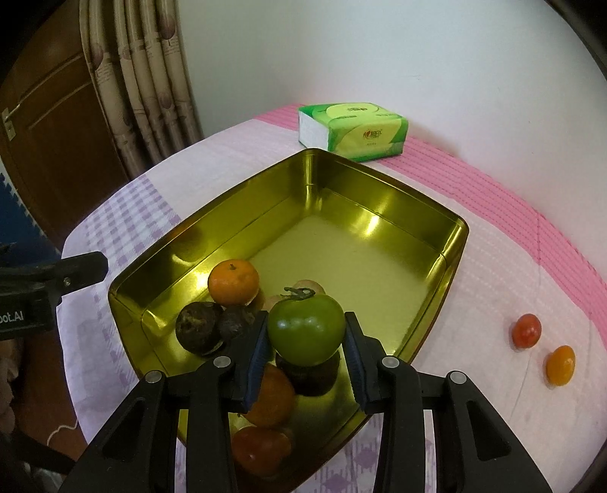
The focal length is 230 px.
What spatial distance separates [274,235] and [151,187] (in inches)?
9.26

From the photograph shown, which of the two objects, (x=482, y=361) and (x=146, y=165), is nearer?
(x=482, y=361)

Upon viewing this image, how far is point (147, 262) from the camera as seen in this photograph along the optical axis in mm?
151

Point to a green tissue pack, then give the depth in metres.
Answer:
(352, 131), 0.254 metres

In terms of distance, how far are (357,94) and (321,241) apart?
1.228 feet

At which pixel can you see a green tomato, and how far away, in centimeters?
[303,328], 9.7 centimeters

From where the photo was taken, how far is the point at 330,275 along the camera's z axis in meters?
0.187

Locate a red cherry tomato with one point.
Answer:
[526, 330]

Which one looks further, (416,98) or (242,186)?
(416,98)

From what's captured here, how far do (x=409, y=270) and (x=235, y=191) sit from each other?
163mm

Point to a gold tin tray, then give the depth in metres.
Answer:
(379, 189), 0.204 metres

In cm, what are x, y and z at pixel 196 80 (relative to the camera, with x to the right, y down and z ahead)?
(-46.0, -75.5, 70.9)

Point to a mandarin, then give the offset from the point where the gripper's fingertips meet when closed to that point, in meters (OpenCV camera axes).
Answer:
[233,283], offset (-0.048, -0.019, 0.023)

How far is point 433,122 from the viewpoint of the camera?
31.8 cm

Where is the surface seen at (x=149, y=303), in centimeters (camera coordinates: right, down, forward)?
(-13.4, 4.0, 16.8)

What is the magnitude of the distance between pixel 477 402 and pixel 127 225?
357mm

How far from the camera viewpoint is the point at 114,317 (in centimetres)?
11.5

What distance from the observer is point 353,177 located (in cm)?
21.7

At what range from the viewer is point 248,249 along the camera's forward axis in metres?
0.206

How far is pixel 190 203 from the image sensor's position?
0.832ft

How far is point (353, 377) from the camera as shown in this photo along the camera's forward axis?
82 mm

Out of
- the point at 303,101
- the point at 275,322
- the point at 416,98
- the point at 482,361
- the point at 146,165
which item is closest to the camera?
the point at 275,322
